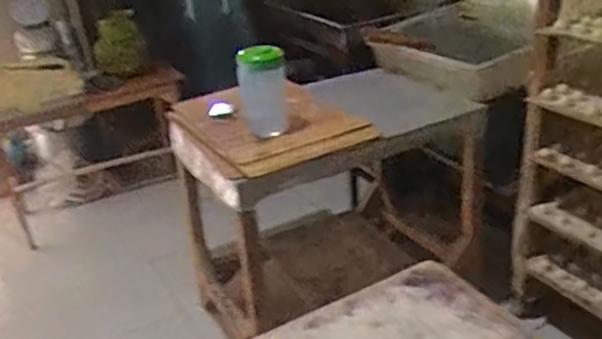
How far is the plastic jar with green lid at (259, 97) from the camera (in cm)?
175.0
